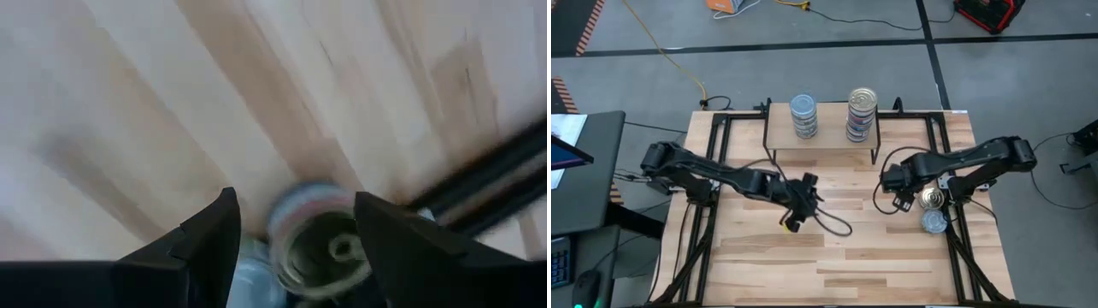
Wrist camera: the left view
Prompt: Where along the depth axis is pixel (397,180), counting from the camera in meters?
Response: About 0.253 m

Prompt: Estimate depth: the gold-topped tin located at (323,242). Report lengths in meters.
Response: About 0.217 m

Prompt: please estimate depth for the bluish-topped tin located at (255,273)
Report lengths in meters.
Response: About 0.221 m

